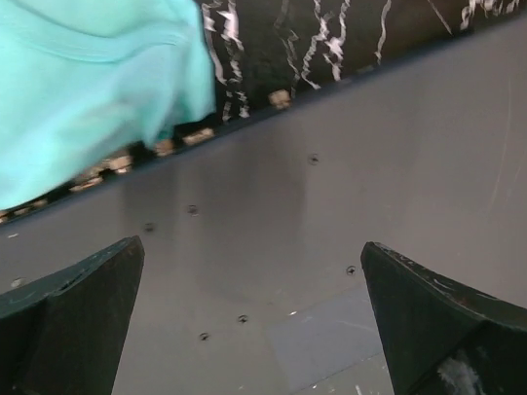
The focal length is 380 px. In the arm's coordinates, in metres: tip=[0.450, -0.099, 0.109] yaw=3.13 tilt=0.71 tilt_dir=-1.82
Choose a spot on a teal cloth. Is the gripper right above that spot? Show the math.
Teal cloth: pixel (79, 61)
Going straight down, the gripper lands at: (236, 220)
Offset right in the picture ≈ -0.073 m
Offset up in the picture ≈ 0.077 m
Picture right, in the arm's axes = (cos(yaw), sin(yaw)) = (cos(3.13), sin(3.13)) = (-1.000, 0.012)
Picture up, in the arm's axes = (-sin(yaw), cos(yaw)) = (-0.012, -1.000)
Move = offset right × picture right + offset up × picture up = -0.073 × (-1.000, 0.012) + 0.077 × (-0.012, -1.000) = (0.072, -0.078) m
Goal = tip + move = (0.450, -0.099) + (0.072, -0.078) = (0.522, -0.177) m
Distance to move = √(0.072² + (-0.078)²) = 0.106 m
Lined up (within 0.02 m)? 0.106 ≥ 0.02, so no
